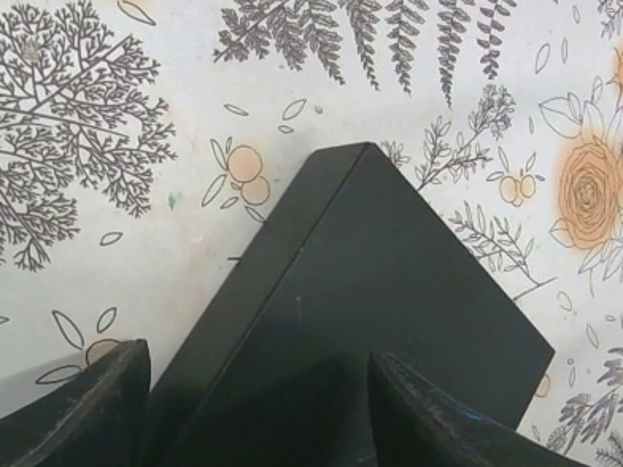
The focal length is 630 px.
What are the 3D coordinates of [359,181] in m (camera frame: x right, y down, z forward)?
(0.011, -0.012, 0.154)

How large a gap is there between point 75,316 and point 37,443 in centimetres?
6.0

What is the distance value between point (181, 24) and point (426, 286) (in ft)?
0.30

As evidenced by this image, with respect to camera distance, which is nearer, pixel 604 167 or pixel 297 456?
pixel 297 456

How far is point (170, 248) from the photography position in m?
0.15

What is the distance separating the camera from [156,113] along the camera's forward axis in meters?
0.15

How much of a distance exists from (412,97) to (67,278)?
0.388 feet

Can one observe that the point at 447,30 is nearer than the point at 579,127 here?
Yes

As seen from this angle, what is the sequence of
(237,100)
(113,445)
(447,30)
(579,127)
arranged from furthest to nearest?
(579,127)
(447,30)
(237,100)
(113,445)

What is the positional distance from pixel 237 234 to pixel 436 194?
74mm

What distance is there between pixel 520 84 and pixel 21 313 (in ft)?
0.60

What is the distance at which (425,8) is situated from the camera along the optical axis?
0.664 ft

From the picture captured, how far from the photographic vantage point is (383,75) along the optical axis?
0.633 ft

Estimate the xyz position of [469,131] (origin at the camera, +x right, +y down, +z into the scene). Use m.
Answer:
(0.052, -0.034, 0.215)

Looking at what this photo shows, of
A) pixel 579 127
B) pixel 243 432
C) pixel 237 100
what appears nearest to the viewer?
pixel 243 432

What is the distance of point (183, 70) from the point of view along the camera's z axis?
15.6 cm

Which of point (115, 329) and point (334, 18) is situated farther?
point (334, 18)

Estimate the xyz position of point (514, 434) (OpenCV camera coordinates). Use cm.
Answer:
(3.0, 3.0, 9.3)

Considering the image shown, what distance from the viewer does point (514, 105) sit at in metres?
0.23

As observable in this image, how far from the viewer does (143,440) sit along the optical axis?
13.7cm

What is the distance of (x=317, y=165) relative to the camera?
168 mm

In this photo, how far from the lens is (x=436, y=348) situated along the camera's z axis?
16.8 cm
